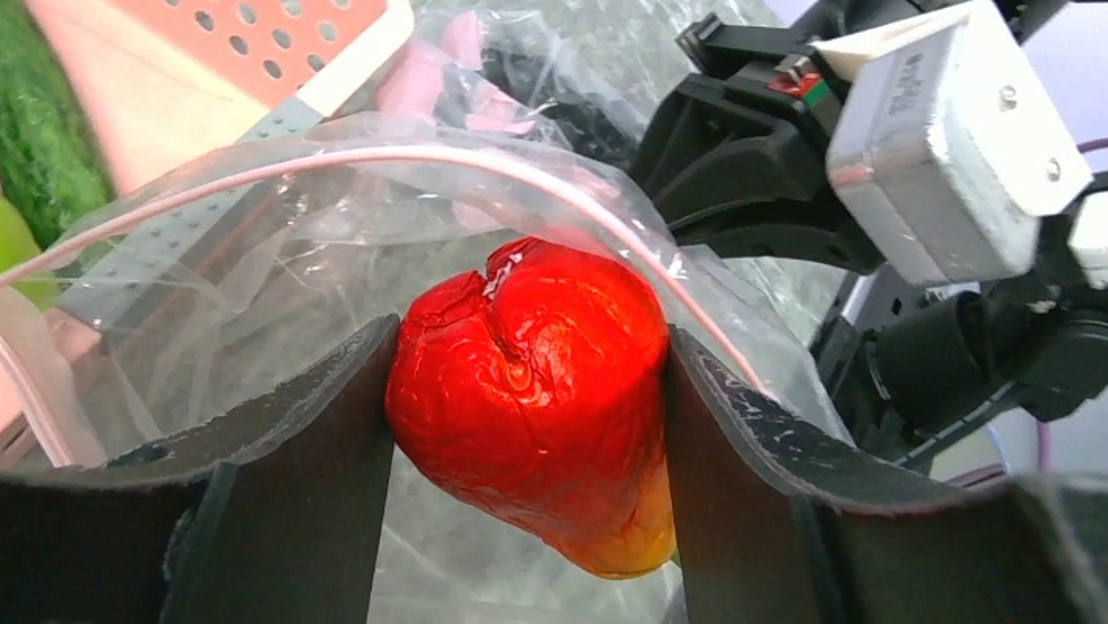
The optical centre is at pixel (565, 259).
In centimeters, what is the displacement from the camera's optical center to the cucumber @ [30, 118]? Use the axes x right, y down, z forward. -15.7, -4.1, 19.6
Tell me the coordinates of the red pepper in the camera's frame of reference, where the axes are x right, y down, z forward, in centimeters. -0.6, 1.4, 11.8
